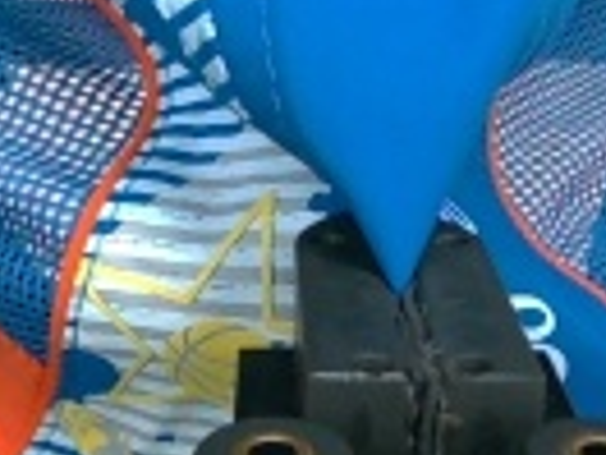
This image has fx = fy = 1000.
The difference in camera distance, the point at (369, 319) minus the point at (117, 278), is -35 mm.
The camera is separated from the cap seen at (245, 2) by 113 mm.
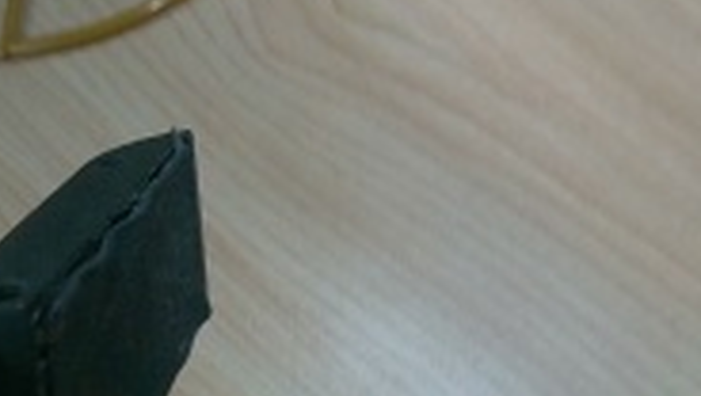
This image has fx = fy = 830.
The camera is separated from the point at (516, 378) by 202 mm.
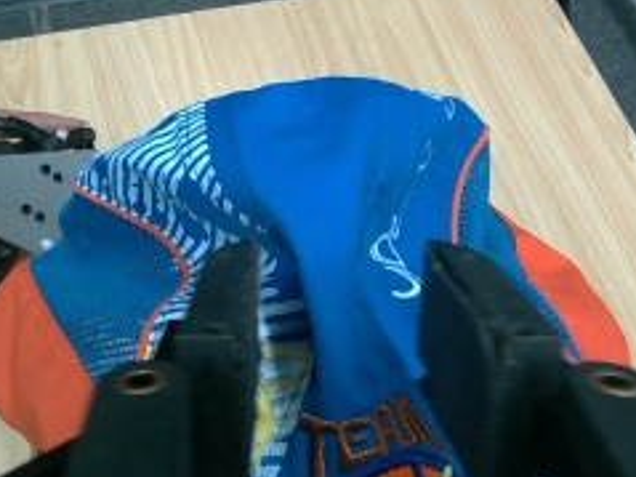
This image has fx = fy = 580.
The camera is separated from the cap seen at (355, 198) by 118 mm.
